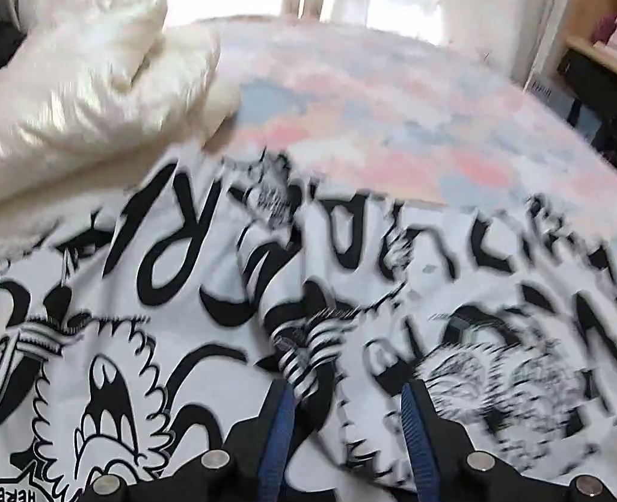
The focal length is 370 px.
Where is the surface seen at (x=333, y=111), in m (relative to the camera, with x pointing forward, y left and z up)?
(0.511, -0.032, 0.202)

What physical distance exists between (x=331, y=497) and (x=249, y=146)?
36.9 cm

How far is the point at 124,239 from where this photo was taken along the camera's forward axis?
0.783 feet

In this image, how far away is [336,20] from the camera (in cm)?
107.7

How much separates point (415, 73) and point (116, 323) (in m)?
0.73

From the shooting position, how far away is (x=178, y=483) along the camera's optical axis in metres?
0.06

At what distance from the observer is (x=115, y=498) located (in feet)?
0.19

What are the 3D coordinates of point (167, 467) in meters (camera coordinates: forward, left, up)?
(0.155, 0.074, -0.106)

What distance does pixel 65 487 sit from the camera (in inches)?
5.14

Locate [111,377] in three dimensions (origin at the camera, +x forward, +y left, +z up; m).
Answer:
(0.186, 0.117, -0.069)

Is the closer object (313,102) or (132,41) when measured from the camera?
(132,41)

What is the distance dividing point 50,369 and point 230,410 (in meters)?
0.11

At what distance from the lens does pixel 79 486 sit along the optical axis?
134 mm

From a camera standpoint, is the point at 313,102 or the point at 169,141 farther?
the point at 313,102

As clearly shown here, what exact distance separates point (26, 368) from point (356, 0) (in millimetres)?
1287

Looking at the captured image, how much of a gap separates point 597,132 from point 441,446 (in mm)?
1209

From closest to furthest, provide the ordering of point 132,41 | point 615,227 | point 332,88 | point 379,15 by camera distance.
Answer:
point 132,41, point 615,227, point 332,88, point 379,15

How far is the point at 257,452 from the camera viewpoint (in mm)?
77

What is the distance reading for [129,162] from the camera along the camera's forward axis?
25.4cm

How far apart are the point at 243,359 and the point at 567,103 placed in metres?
1.28

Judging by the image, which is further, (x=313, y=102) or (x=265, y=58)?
(x=265, y=58)

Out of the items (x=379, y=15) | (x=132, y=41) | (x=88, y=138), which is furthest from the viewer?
(x=379, y=15)

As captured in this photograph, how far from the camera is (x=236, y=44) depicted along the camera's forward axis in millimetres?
729
